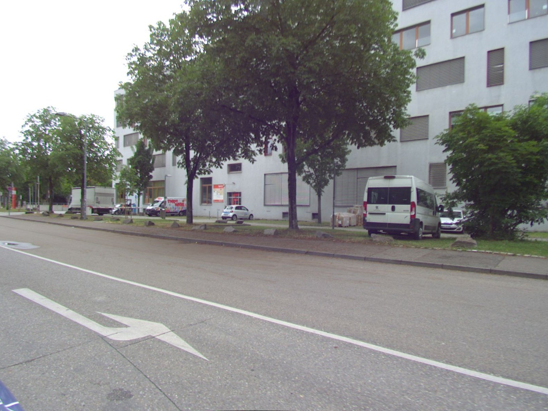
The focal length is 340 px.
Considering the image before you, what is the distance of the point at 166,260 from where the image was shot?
1008cm

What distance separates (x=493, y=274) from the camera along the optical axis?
8161 millimetres

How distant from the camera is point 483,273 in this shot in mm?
8183

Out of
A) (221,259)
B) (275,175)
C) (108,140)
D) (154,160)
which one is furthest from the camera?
(154,160)

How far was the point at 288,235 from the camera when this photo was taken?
15.3 metres

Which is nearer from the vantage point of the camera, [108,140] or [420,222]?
[420,222]

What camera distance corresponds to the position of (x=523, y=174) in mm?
14724

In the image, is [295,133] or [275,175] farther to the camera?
[275,175]

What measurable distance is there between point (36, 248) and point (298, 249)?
10118 mm

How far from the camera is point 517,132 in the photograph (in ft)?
42.3

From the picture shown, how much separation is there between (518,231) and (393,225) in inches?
198

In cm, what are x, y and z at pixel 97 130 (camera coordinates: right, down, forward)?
(-1654, -686, 3116)

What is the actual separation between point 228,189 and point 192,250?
2871 cm

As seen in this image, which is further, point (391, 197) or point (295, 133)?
point (295, 133)

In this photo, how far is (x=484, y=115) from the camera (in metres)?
13.2

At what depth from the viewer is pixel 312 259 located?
33.9 feet

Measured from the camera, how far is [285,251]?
11767 mm

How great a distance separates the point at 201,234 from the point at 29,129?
101 ft

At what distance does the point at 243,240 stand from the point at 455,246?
26.2 ft

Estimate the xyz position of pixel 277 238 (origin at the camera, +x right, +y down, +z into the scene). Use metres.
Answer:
(0.16, 1.41, 15.13)

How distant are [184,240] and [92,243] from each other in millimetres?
4046

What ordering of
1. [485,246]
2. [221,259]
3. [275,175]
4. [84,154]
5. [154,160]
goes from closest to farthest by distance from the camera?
[221,259] < [485,246] < [84,154] < [275,175] < [154,160]

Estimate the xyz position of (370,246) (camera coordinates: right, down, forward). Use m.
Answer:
(3.40, 1.40, 12.28)
